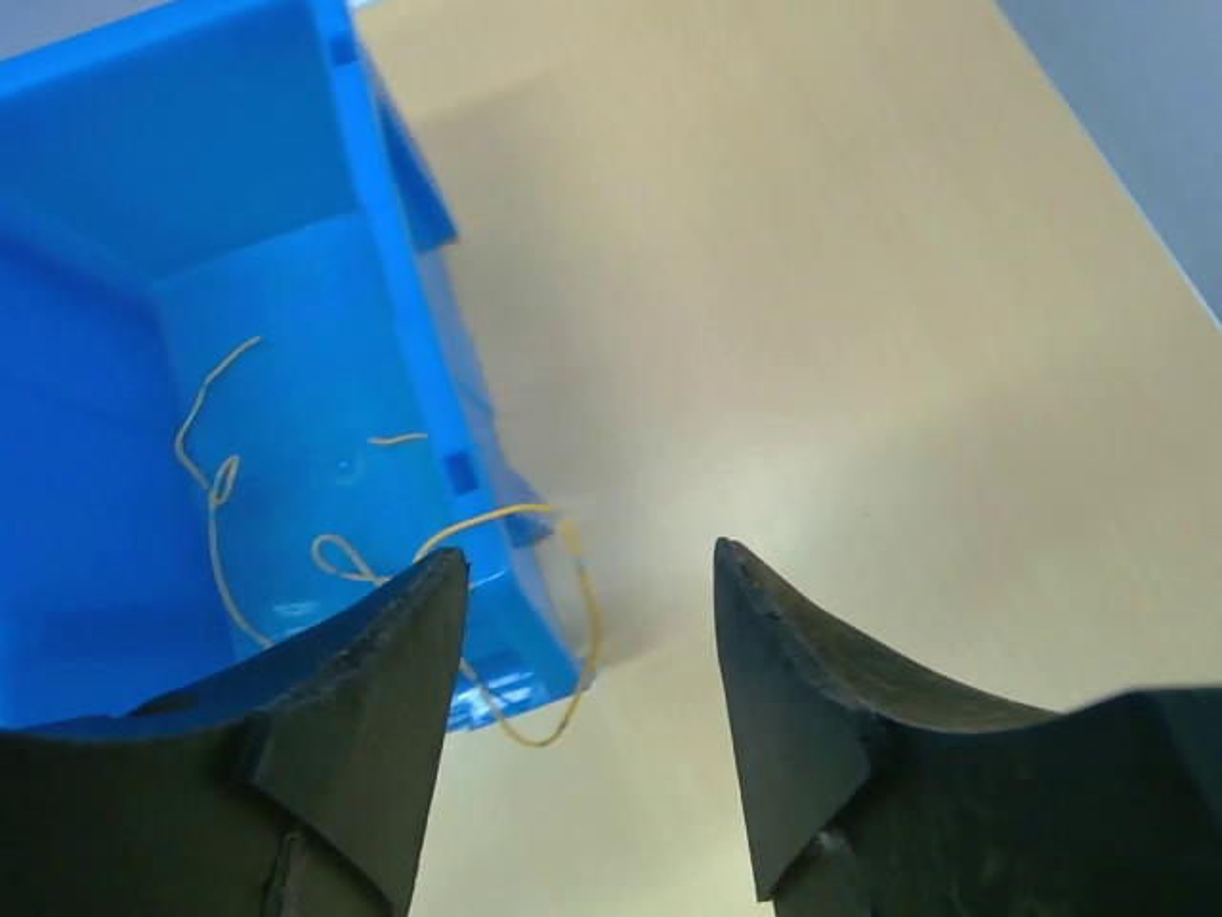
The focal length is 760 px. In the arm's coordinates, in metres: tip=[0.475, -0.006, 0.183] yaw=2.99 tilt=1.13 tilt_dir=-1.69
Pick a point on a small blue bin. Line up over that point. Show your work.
Small blue bin: pixel (218, 182)
Going straight down, the gripper lands at: (635, 610)
Gap right in the image ≈ -0.160 m
Gap up in the image ≈ 0.167 m
Image right, in the arm's axes = (cos(yaw), sin(yaw)) = (cos(2.99), sin(2.99)) = (-0.989, 0.151)
Image up, in the arm's axes = (-sin(yaw), cos(yaw)) = (-0.151, -0.989)
Move = gap right × image right + gap up × image up = -0.160 × (-0.989, 0.151) + 0.167 × (-0.151, -0.989) = (0.133, -0.189) m
Goal = tip + move = (0.475, -0.006) + (0.133, -0.189) = (0.608, -0.195) m
Distance to move = √(0.133² + (-0.189)²) = 0.231 m
Lined up already (within 0.02 m)? 0.231 ≥ 0.02, so no
